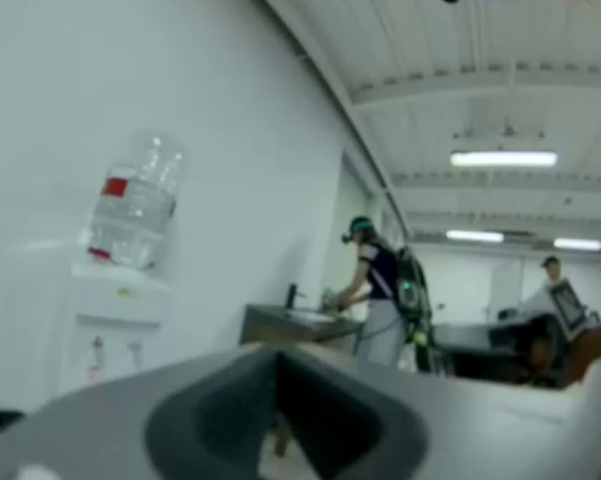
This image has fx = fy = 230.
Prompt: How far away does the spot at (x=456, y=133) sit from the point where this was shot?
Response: 2.46 meters

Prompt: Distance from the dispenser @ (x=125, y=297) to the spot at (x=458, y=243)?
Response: 5.43 meters

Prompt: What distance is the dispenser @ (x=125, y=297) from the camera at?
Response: 0.52 meters

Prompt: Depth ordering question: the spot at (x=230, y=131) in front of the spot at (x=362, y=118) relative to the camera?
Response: yes

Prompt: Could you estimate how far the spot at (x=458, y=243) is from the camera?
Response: 4.44 meters

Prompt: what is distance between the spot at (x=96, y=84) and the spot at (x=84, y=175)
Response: 0.40 meters

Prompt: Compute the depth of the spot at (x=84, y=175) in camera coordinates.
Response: 0.64 meters

